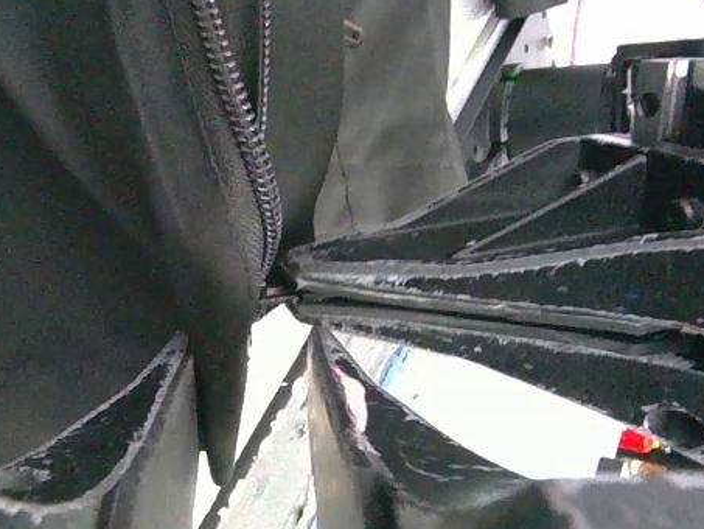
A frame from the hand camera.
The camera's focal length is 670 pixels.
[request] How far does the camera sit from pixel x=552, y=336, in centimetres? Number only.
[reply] 13.2
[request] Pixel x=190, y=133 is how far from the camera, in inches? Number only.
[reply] 5.0
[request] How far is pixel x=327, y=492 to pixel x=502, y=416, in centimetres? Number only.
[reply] 41.5
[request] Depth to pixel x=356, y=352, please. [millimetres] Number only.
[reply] 319
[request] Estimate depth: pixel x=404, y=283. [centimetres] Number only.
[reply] 13.9
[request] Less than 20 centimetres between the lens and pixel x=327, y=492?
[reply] Yes
